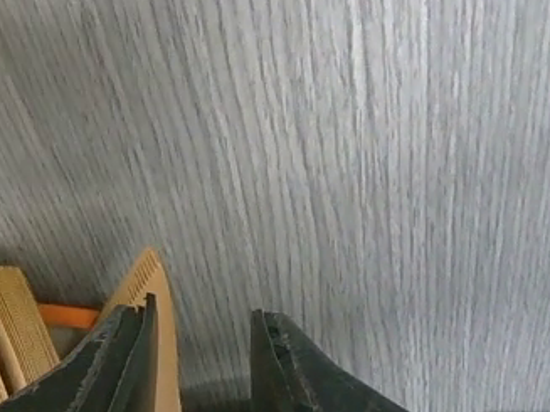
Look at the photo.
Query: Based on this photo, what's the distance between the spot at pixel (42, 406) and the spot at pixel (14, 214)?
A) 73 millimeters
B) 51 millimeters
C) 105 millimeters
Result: C
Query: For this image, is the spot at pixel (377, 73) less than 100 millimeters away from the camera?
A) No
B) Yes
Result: A
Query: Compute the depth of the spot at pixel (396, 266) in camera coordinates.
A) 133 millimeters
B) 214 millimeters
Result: B
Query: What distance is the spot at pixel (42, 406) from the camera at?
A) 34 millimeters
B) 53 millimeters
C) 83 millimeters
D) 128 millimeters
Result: C
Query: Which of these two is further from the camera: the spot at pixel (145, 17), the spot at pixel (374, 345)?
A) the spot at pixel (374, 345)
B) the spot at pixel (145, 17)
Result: A
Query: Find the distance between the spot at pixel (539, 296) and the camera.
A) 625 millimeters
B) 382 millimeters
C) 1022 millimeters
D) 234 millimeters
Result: D
